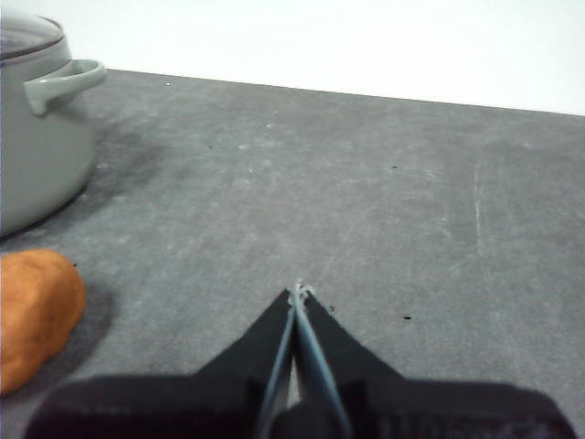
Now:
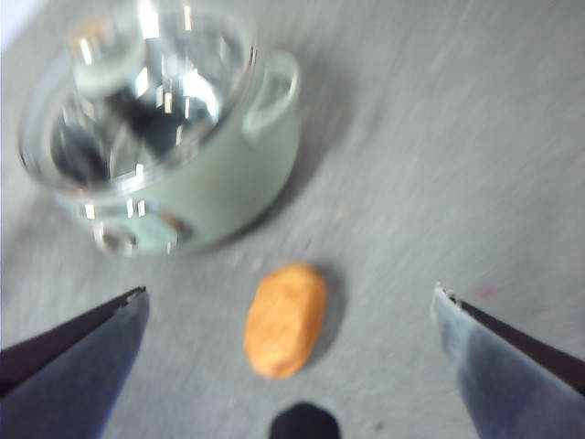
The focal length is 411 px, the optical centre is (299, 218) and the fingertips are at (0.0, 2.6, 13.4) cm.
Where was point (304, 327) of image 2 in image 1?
[42, 301]
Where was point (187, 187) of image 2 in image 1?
out of view
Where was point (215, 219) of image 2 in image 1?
out of view
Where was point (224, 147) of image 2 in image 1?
out of view
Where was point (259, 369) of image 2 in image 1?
out of view
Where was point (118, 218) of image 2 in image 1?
out of view
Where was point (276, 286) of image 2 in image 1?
[14, 257]
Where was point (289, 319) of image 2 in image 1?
[21, 287]
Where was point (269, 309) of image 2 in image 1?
out of view
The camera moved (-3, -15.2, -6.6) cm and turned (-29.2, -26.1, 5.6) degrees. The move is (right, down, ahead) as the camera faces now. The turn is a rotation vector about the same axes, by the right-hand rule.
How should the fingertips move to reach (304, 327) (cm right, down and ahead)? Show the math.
Match in image 1: (42, 301)
Lens distortion: small
With the camera's turn undone = (42, 301) rotated by (29.2, 26.1, -5.6) degrees = (255, 100)
Shift in y = 100 - 327 = -227 px
Pixels from centre = 100 - 218 = -118 px
Depth = (focal length × move down - pixels from centre × move ahead) / shift = (411 × (-15.2) - (-118) × (-6.6)) / (-227) = (-6247.2 - 778.8) / (-227) = -7026 / (-227) = 31.0 cm
Right of the camera = (x - centre x) × depth / focal length = (304 - 299) × 31.0 / 411 = 0.4 cm
Down from the camera = (y - centre y) × depth / focal length = (327 - 218) × 31.0 / 411 = 8.2 cm
Offset = (right, down, depth) - fingertips = (0.4, 8.2, 31.0) - (0.0, 2.6, 13.4) = (0.4, 5.6, 17.6) cm
Between the fingers? no
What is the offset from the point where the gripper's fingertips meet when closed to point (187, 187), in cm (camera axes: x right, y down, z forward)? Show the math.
Match in image 1: out of view, so can't triangulate
Depth by eye ≈ 33.2 cm
Right of the camera = (x - centre x) × depth / focal length = (187 - 299) × 33.2 / 411 = -9.0 cm
Down from the camera = (y - centre y) × depth / focal length = (187 - 218) × 33.2 / 411 = -2.5 cm
Offset = (right, down, depth) - fingertips = (-9.0, -2.5, 33.2) - (0.0, 2.6, 13.4) = (-9.0, -5.1, 19.8) cm
Between the fingers? no
